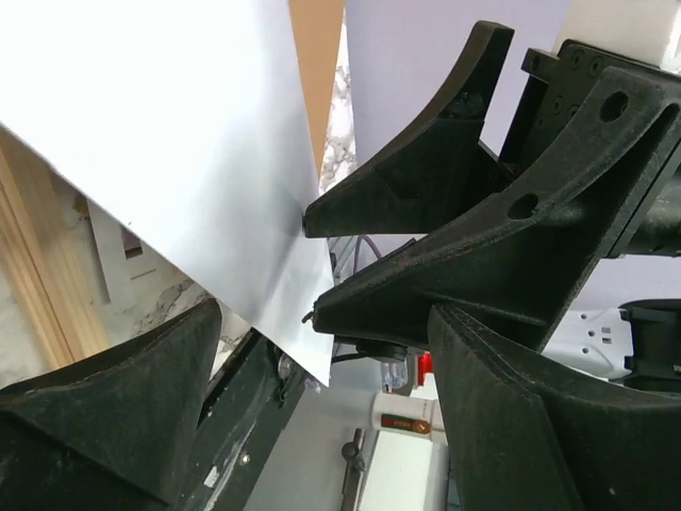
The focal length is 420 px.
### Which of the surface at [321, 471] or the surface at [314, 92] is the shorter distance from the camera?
surface at [314, 92]

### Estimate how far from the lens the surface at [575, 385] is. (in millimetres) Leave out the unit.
75

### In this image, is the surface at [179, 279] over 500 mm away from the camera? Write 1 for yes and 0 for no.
0

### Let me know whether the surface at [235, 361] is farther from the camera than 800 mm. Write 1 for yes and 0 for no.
0

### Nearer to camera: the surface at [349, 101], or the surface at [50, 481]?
surface at [50, 481]

